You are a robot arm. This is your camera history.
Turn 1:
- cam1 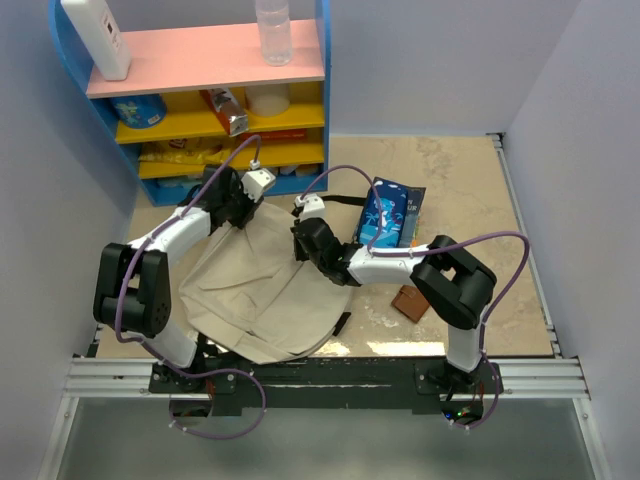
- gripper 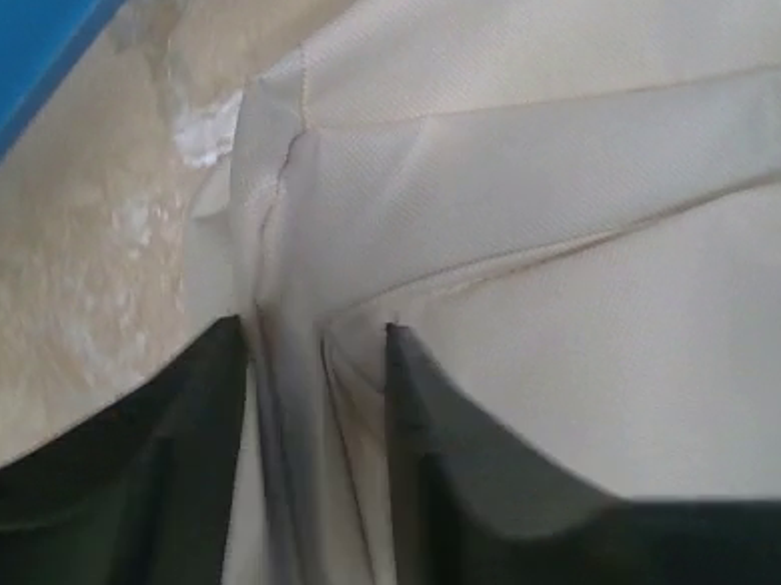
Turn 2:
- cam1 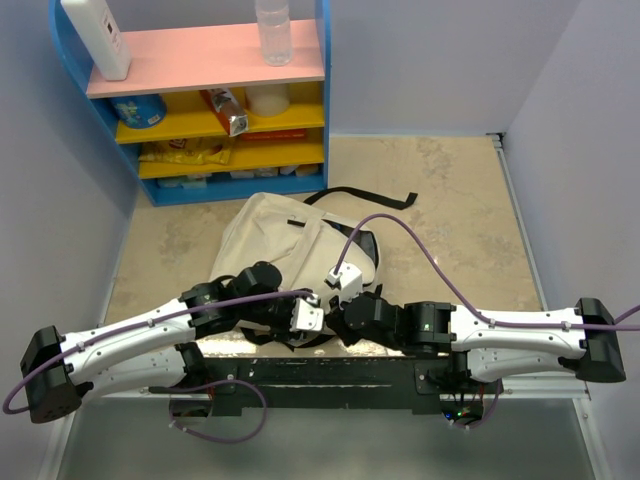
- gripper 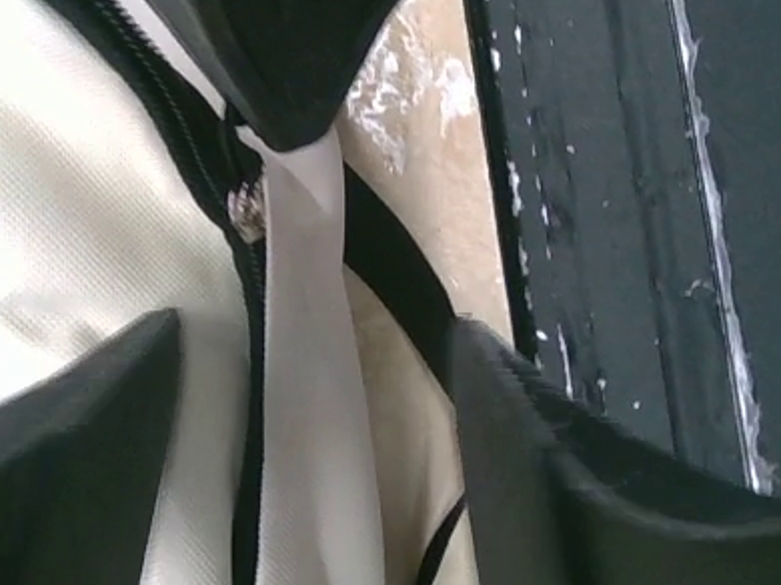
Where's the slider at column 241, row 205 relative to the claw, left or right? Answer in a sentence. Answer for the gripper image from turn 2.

To center on the slider at column 241, row 205, the arm must translate left.

